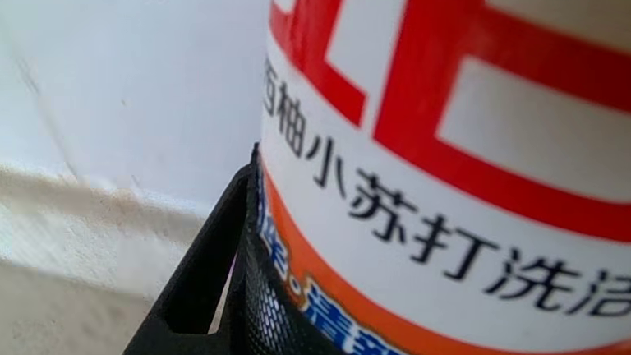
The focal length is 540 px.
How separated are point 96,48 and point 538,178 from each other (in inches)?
5.28

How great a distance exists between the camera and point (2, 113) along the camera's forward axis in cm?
17.9

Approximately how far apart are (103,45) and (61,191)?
0.068 metres

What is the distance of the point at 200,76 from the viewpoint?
14.6 centimetres

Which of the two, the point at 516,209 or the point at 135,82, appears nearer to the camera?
the point at 516,209

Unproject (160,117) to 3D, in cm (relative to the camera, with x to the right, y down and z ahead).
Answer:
(-4.5, -1.7, 16.0)

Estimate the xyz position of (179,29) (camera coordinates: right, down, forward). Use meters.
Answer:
(-0.034, -0.037, 0.138)

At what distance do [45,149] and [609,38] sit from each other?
183mm

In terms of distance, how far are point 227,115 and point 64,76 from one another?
0.167 ft

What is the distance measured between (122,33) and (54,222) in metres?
0.092

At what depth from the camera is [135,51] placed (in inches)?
5.75

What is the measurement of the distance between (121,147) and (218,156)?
0.110ft

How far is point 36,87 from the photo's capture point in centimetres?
16.7

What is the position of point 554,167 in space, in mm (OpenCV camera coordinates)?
(21, -1, 46)

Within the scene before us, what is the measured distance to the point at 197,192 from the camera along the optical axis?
17.7 centimetres

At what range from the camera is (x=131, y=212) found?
18.8cm

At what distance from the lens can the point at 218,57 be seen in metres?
0.140

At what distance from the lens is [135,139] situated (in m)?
0.169

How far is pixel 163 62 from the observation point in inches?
5.75

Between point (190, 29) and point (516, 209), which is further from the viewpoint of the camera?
point (190, 29)
